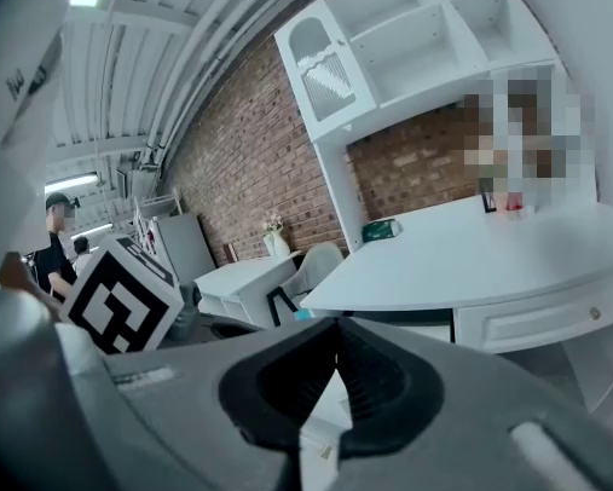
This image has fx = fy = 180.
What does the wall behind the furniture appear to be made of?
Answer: Brick
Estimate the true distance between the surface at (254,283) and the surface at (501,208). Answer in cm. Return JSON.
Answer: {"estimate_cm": 127.9}
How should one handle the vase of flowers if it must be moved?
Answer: Gently, keeping it upright.
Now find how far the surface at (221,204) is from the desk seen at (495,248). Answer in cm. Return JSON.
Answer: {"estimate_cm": 211.2}
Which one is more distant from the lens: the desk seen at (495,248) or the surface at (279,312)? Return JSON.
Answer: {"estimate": "surface at (279,312)"}
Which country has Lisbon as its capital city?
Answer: Lisbon is the capital city of Portugal.
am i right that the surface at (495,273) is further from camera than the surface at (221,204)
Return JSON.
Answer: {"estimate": false}
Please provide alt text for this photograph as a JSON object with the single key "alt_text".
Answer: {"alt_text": "A wide-angle view past a dark gripper towards white furniture standing against a brick wall, with people in the background on the left."}
